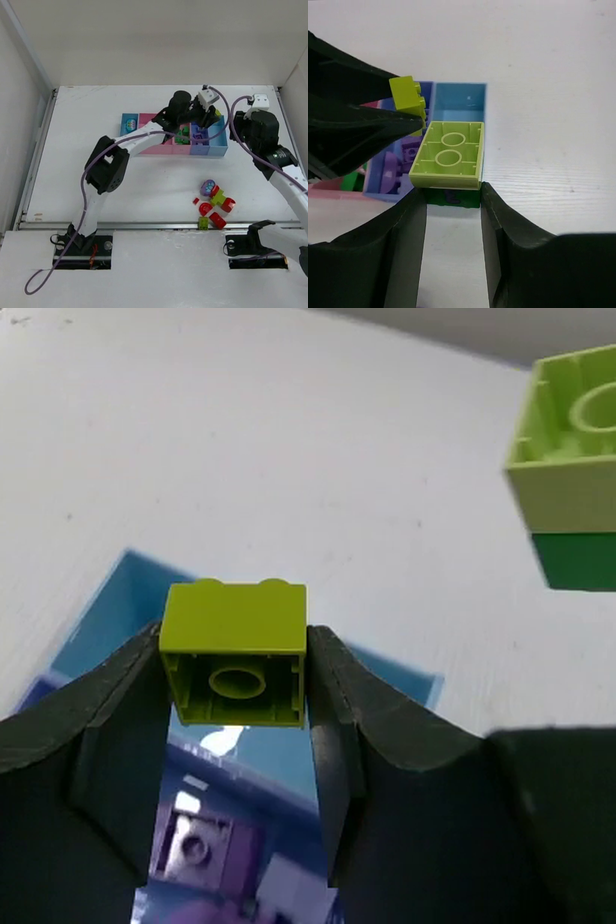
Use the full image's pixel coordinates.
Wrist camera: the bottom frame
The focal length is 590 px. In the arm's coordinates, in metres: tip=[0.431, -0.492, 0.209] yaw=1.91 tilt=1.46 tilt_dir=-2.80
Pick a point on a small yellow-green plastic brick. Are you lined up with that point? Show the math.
Small yellow-green plastic brick: pixel (234, 650)
Where the gripper would land if it went straight down: (237, 636)
Error right in the picture ≈ 0.001 m
Error up in the picture ≈ -0.014 m
Picture right, in the arm's axes = (cos(yaw), sin(yaw)) = (cos(1.91), sin(1.91)) = (-0.333, 0.943)
Picture up, in the arm's axes = (-sin(yaw), cos(yaw)) = (-0.943, -0.333)
Move = error right × picture right + error up × picture up = 0.001 × (-0.333, 0.943) + (-0.014) × (-0.943, -0.333) = (0.013, 0.006) m
New position = tip + move = (0.431, -0.492) + (0.013, 0.006) = (0.444, -0.486) m
Distance to move = √(0.013² + 0.006²) = 0.014 m
Lined up (within 0.02 m)? 0.014 < 0.02, so yes
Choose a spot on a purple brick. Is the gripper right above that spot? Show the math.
Purple brick: pixel (192, 843)
Where the gripper would land if it went straight down: (237, 636)
Error right in the picture ≈ -0.024 m
Error up in the picture ≈ -0.026 m
Picture right, in the arm's axes = (cos(yaw), sin(yaw)) = (cos(1.91), sin(1.91)) = (-0.333, 0.943)
Picture up, in the arm's axes = (-sin(yaw), cos(yaw)) = (-0.943, -0.333)
Move = error right × picture right + error up × picture up = -0.024 × (-0.333, 0.943) + (-0.026) × (-0.943, -0.333) = (0.033, -0.014) m
New position = tip + move = (0.431, -0.492) + (0.033, -0.014) = (0.464, -0.506) m
Distance to move = √(0.033² + (-0.014)²) = 0.036 m
Lined up (within 0.02 m)? 0.036 ≥ 0.02, so no
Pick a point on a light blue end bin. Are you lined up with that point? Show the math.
Light blue end bin: pixel (109, 609)
Where the gripper would land if it went straight down: (237, 636)
Error right in the picture ≈ -0.069 m
Error up in the picture ≈ 0.076 m
Picture right, in the arm's axes = (cos(yaw), sin(yaw)) = (cos(1.91), sin(1.91)) = (-0.333, 0.943)
Picture up, in the arm's axes = (-sin(yaw), cos(yaw)) = (-0.943, -0.333)
Move = error right × picture right + error up × picture up = -0.069 × (-0.333, 0.943) + 0.076 × (-0.943, -0.333) = (-0.049, -0.090) m
New position = tip + move = (0.431, -0.492) + (-0.049, -0.090) = (0.382, -0.582) m
Distance to move = √((-0.049)² + (-0.090)²) = 0.102 m
Lined up (within 0.02 m)? 0.102 ≥ 0.02, so no
